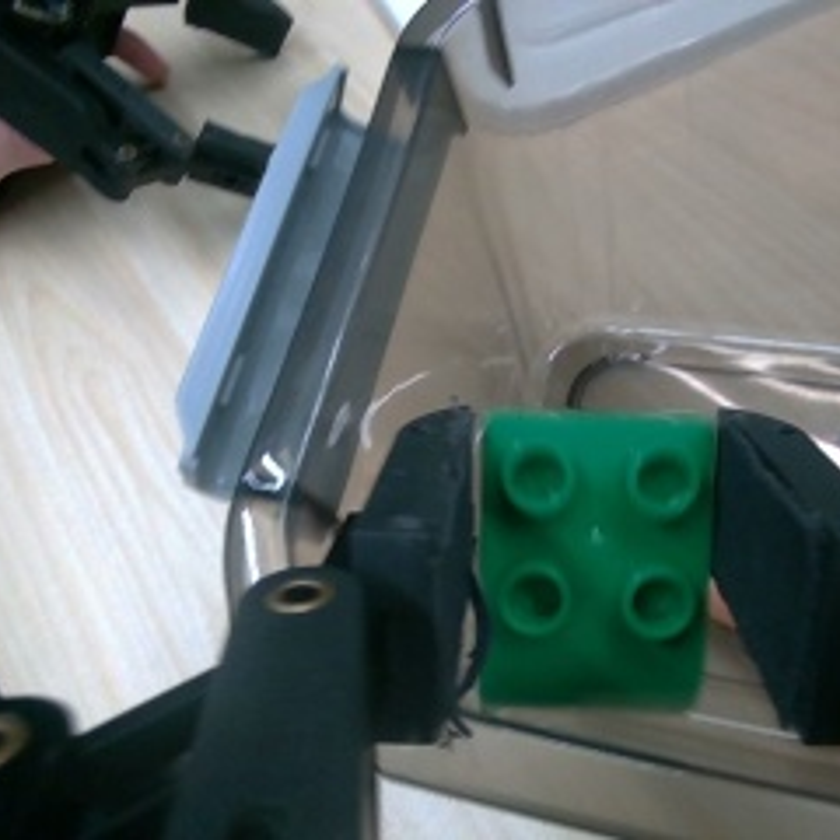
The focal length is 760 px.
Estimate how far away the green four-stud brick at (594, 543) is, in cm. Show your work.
Actual size ≈ 3.9 cm
Endpoints: (589, 705), (599, 414)
Size in pixels = √((599 − 589)² + (705 − 414)²) = 291 px
Depth = focal length × actual size / size in pixels = 760 × 3.9 / 291 = 10.2 cm
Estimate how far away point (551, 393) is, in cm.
26.0
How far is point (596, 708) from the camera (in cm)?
10.1
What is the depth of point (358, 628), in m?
0.068
